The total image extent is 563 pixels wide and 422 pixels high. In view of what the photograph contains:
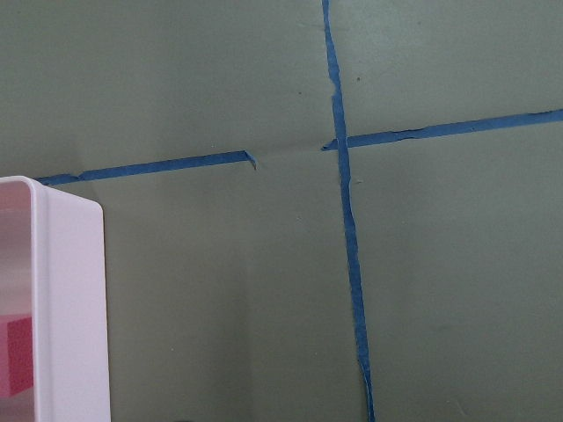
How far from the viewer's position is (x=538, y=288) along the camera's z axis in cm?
34.0

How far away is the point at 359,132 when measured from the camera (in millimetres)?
371

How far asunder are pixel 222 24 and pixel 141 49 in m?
0.086

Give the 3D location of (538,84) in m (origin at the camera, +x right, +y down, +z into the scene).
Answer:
(0.222, -0.108, 0.352)

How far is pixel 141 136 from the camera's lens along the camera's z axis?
1.322 ft

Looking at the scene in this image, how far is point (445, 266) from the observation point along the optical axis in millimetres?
352

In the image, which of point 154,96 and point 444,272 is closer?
point 444,272

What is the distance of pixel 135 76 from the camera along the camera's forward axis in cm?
40.9

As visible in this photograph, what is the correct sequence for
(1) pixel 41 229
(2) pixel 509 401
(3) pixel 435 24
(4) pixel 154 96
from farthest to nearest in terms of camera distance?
(4) pixel 154 96, (3) pixel 435 24, (2) pixel 509 401, (1) pixel 41 229

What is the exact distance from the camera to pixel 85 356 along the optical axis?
34.9 cm

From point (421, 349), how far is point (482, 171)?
0.533 ft

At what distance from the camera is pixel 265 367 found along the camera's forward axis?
14.52 inches

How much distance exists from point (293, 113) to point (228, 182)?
89mm

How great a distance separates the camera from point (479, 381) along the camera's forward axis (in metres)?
0.341

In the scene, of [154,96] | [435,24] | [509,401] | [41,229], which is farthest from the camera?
[154,96]

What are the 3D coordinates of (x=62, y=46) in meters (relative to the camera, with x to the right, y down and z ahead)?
(-0.231, -0.171, 0.424)

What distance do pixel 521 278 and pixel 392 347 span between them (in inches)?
4.84

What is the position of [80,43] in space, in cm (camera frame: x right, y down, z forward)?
(-21.0, -17.3, 42.1)

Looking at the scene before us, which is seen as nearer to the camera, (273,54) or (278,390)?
(278,390)

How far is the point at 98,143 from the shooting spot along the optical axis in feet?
1.342

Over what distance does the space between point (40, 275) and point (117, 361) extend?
0.136m

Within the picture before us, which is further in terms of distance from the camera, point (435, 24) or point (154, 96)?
point (154, 96)

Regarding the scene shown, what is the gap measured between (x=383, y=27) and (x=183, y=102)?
7.96 inches
